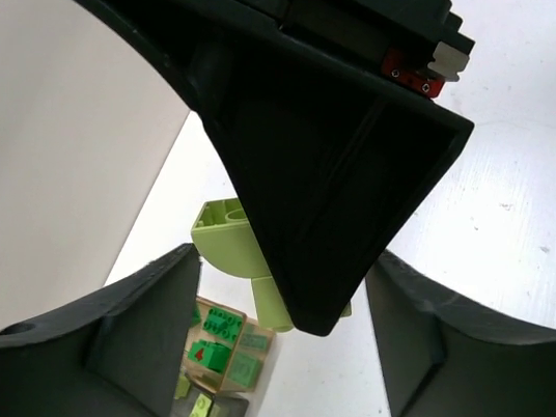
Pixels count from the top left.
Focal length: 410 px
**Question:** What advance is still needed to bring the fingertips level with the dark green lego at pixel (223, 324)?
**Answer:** 112 mm

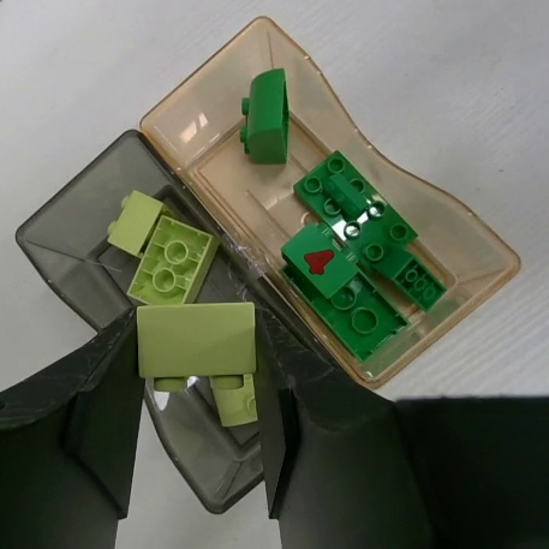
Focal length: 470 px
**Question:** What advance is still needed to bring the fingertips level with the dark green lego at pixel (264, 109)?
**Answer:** 123 mm

